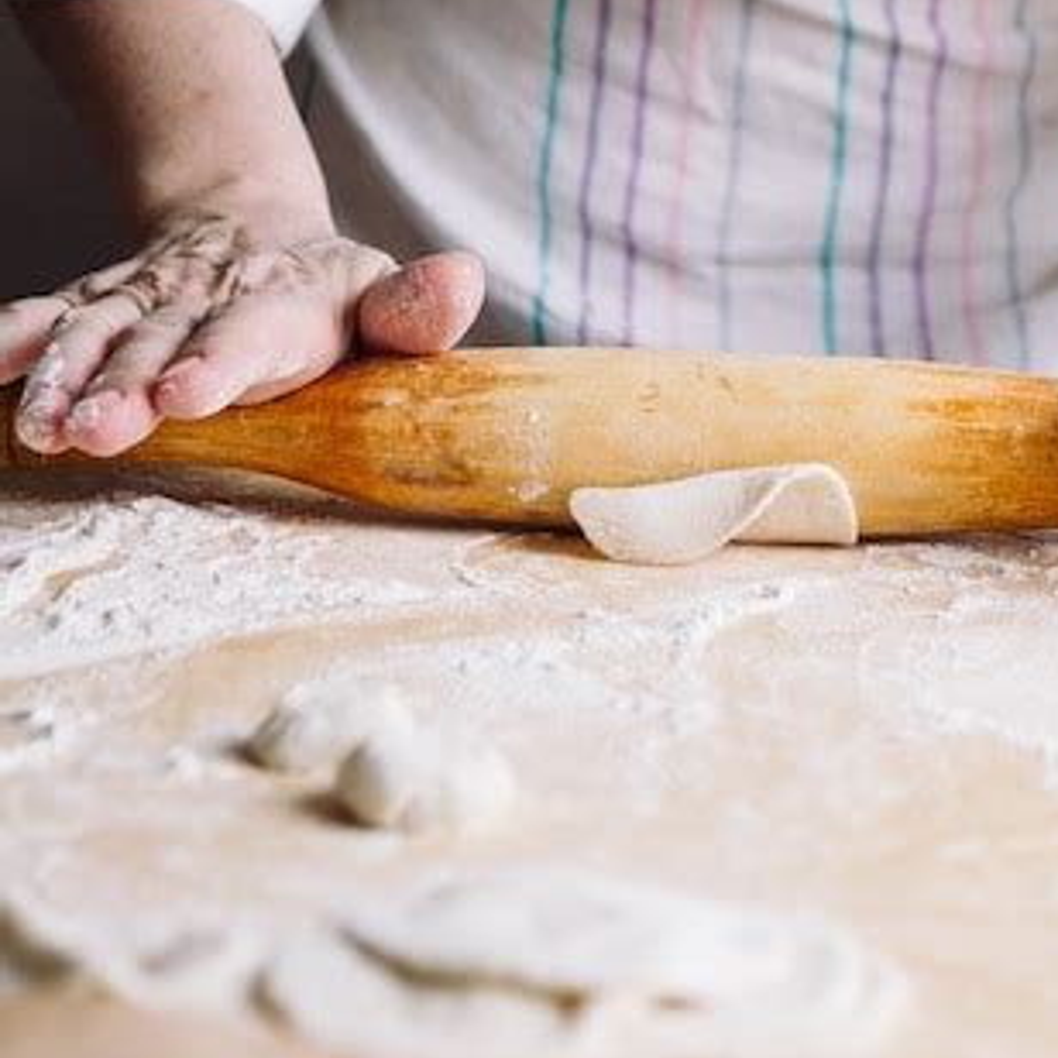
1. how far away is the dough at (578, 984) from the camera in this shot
Approximately 90.1 cm
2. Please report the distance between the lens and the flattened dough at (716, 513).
Approximately 121.1 cm
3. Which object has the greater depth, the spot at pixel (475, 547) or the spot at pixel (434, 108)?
The spot at pixel (434, 108)
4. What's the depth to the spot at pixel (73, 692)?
Approximately 108.9 cm
